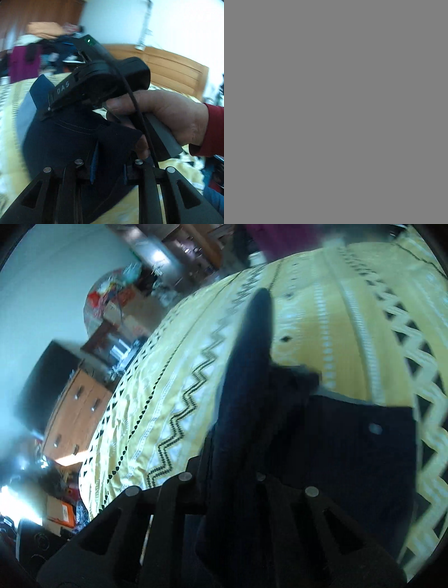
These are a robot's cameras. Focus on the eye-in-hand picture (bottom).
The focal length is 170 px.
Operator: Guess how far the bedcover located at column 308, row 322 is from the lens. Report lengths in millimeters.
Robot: 304 millimeters.
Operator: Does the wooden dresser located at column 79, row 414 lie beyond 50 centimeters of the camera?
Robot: Yes.
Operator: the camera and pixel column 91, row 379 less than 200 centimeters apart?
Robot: Yes.
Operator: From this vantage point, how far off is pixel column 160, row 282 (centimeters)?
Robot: 148.0 centimeters.
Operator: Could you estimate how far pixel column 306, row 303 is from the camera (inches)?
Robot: 13.4 inches.
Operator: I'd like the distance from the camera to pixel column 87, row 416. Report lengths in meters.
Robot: 0.983 meters.
